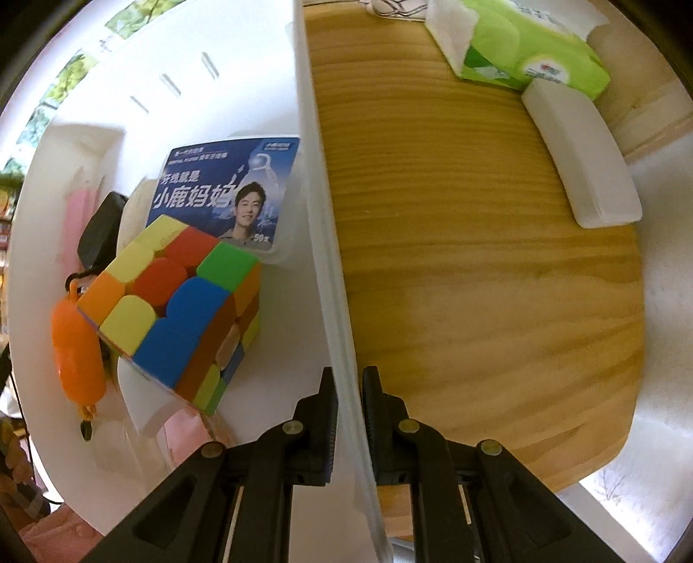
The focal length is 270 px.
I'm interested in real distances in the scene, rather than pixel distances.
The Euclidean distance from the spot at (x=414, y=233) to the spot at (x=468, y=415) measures 10.4 centimetres.
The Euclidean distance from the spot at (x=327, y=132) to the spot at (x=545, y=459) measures 25.6 centimetres.
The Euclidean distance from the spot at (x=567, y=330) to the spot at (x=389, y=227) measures 12.7 centimetres.
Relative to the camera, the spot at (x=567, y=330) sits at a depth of 12.6 centimetres.
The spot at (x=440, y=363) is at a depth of 13.2 centimetres.
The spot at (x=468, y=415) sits 13.0 centimetres from the camera.
